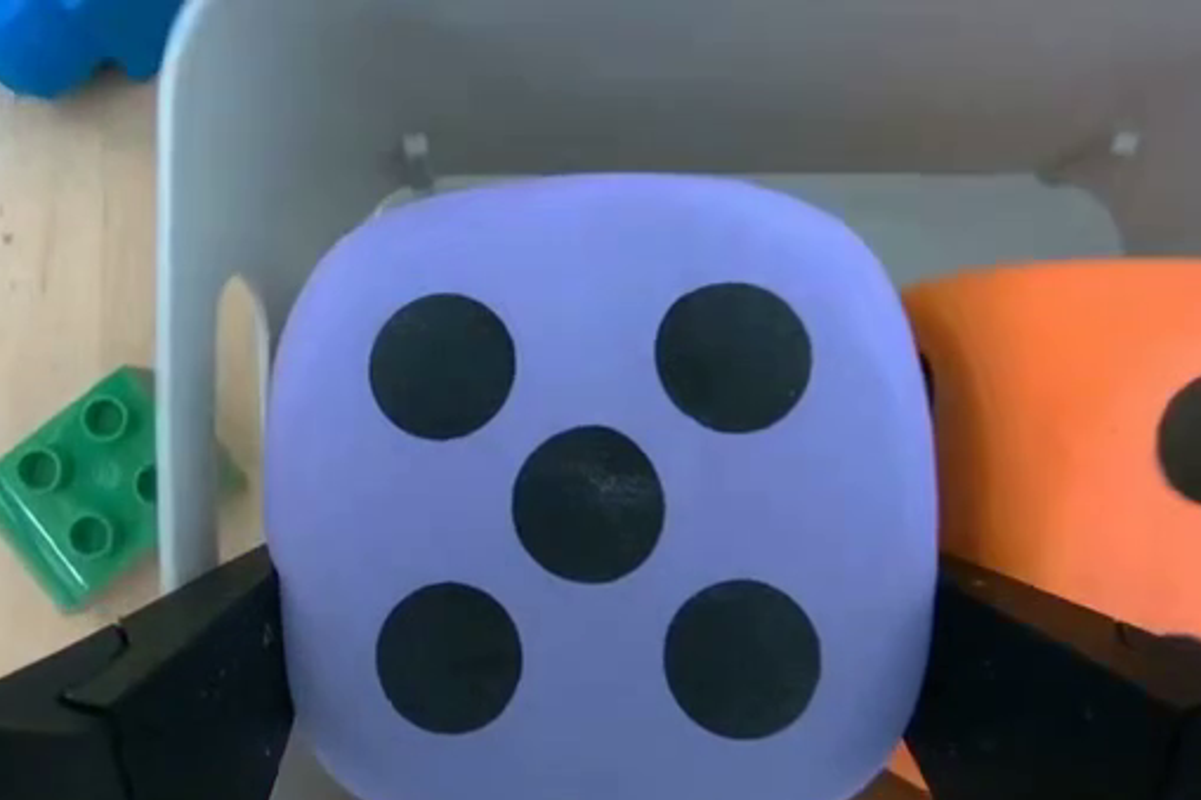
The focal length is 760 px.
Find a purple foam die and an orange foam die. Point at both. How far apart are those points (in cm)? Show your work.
Purple foam die: pixel (595, 501), depth ≈ 8.2 cm
Orange foam die: pixel (1107, 473), depth ≈ 9.3 cm
Gap in the image plane ≈ 6.5 cm
Depth gap = 9.3 - 8.2 = 1.1 cm
Total distance = √(gap in the image plane² + depth gap²) = √(6.5² + 1.1²) = 6.6 cm
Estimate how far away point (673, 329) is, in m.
0.082
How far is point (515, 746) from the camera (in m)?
0.082
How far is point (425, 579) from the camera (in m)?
0.083
